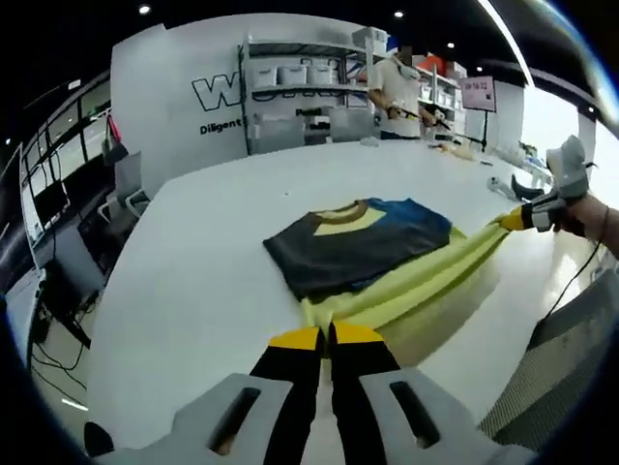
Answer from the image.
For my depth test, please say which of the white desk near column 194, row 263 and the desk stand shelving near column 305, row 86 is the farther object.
The desk stand shelving
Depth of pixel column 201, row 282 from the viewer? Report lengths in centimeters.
Approx. 28.1 centimeters
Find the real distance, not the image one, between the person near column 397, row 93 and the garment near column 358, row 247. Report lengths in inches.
Approx. 59.5 inches
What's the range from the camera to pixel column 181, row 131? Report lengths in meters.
Approx. 1.895 meters
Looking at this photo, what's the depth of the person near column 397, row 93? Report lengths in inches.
Approx. 47.9 inches
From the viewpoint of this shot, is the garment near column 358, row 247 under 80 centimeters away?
Yes
